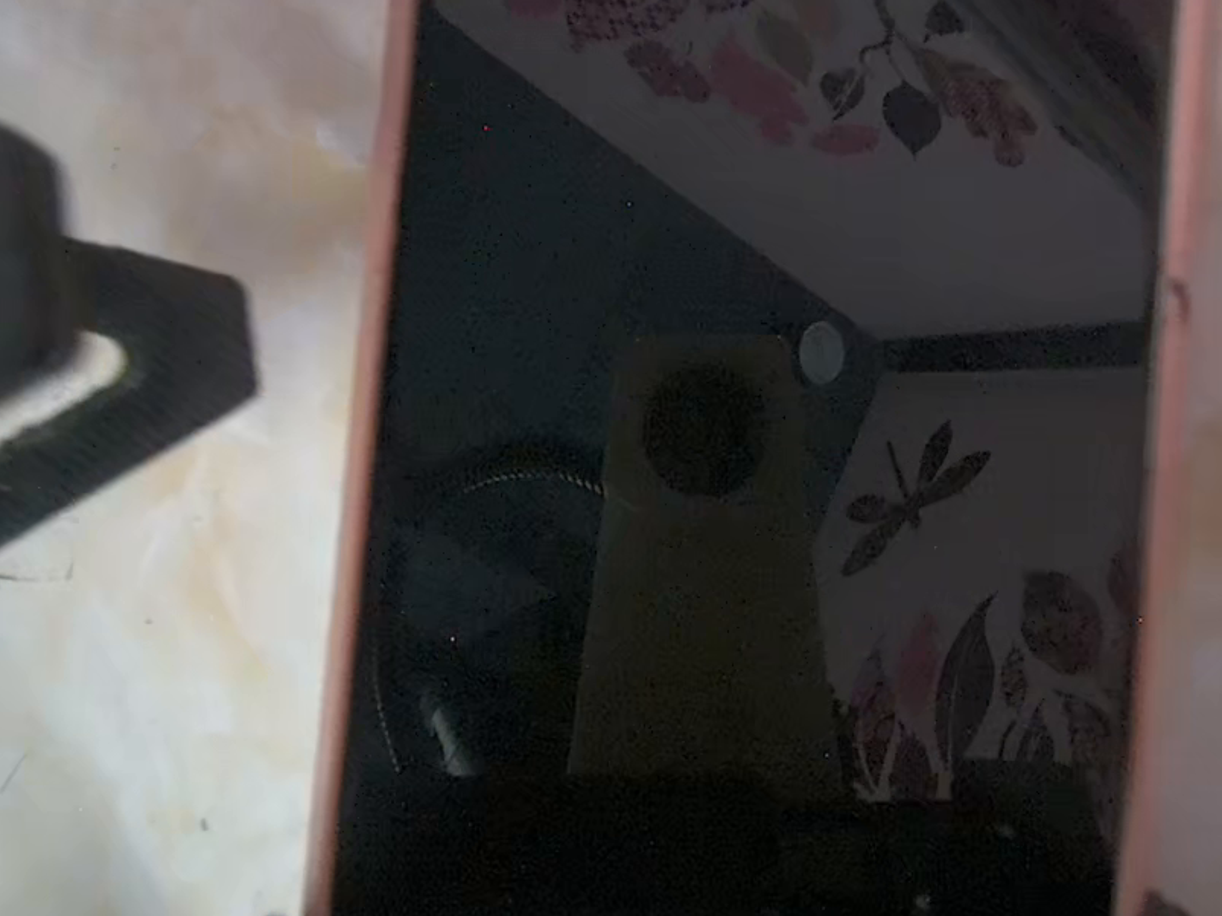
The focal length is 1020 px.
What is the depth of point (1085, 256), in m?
0.09
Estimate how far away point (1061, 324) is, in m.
0.09
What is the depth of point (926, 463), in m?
0.09
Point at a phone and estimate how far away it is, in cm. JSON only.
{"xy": [729, 866], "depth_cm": 9.0}
